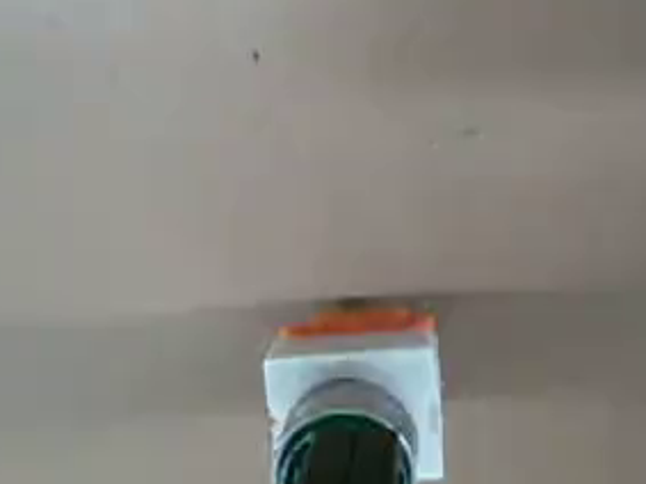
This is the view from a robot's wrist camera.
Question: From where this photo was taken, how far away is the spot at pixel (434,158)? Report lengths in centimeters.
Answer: 21.8 cm

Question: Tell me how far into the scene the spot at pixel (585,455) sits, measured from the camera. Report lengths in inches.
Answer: 9.4 in

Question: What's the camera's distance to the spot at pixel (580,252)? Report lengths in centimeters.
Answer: 22.2 cm

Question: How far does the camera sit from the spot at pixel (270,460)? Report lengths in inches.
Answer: 9.7 in

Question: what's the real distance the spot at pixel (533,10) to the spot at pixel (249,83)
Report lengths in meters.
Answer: 0.071 m

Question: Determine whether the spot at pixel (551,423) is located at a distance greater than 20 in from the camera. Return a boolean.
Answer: false

